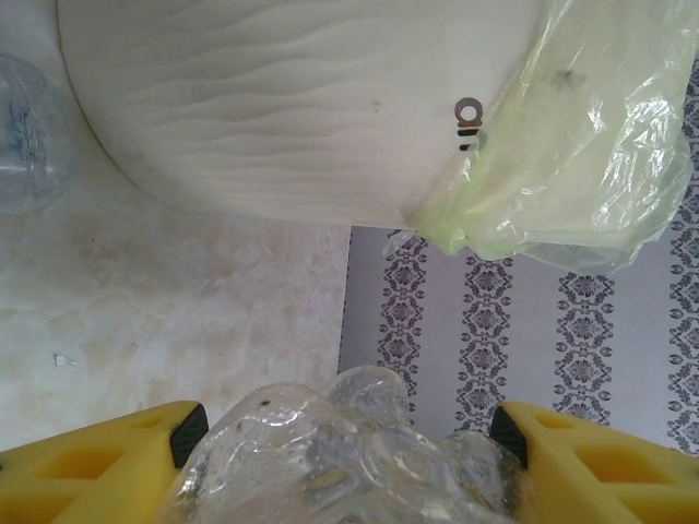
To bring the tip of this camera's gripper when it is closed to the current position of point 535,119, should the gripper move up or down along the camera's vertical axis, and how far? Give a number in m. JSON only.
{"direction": "up", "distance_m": 0.088}

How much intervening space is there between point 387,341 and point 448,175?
1.783 ft

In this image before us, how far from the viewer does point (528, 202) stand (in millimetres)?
182

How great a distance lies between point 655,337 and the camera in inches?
22.35

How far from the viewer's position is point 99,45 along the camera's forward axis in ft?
0.76

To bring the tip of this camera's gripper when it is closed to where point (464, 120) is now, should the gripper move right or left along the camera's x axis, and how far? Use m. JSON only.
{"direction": "right", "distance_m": 0.048}

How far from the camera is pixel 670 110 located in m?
0.14

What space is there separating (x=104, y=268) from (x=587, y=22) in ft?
0.94

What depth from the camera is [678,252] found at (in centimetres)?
57.1

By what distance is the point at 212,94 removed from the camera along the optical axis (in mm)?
213

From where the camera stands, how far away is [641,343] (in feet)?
1.88

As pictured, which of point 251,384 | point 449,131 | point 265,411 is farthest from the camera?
point 251,384

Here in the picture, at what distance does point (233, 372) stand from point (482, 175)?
1.042 ft

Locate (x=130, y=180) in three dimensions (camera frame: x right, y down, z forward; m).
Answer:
(-0.146, -0.059, 0.295)

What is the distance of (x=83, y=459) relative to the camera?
70 mm

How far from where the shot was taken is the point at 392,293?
0.71 metres

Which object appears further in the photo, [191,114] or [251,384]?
[251,384]

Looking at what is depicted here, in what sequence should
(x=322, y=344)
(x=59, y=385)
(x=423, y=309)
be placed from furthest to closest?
(x=423, y=309)
(x=322, y=344)
(x=59, y=385)

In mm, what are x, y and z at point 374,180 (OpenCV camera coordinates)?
(16, -42, 213)

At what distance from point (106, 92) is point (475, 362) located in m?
0.58

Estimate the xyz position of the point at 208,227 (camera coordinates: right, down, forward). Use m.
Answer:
(-0.116, -0.033, 0.371)

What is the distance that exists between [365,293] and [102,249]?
19.65 inches

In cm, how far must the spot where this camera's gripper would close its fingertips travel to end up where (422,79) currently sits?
13.3

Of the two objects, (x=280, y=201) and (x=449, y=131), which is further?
(x=280, y=201)

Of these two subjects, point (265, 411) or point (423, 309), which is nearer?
point (265, 411)

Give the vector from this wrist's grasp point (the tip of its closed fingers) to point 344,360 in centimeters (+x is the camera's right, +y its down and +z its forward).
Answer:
(0.3, 12.7, 63.7)

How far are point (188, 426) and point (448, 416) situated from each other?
0.63 meters
